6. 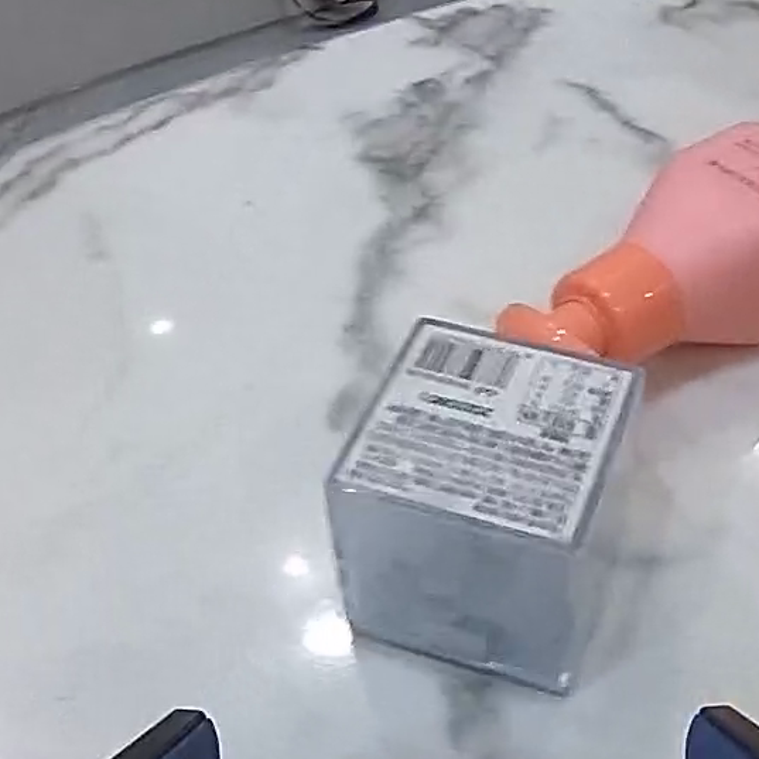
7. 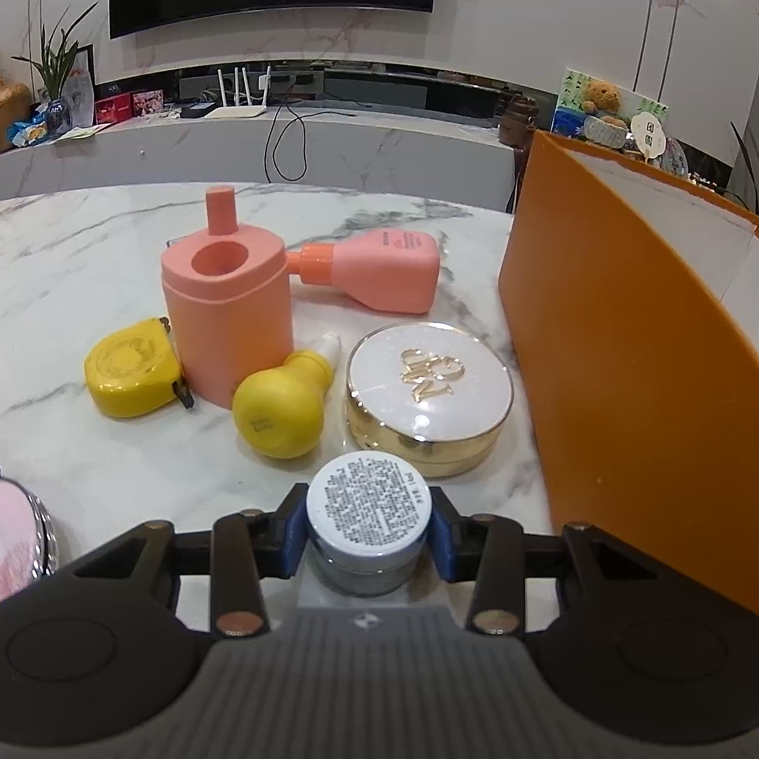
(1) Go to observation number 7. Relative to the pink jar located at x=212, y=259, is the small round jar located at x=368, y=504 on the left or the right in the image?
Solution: Right.
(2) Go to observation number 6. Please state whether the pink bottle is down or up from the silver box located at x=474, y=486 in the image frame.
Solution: Up.
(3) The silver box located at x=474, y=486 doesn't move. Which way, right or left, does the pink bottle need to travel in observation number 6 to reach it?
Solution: Left.
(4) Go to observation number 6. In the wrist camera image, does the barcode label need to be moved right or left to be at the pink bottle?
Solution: Right.
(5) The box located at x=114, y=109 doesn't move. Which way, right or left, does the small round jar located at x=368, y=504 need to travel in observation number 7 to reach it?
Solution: Left.
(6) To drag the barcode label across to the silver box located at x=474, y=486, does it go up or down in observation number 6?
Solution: Down.
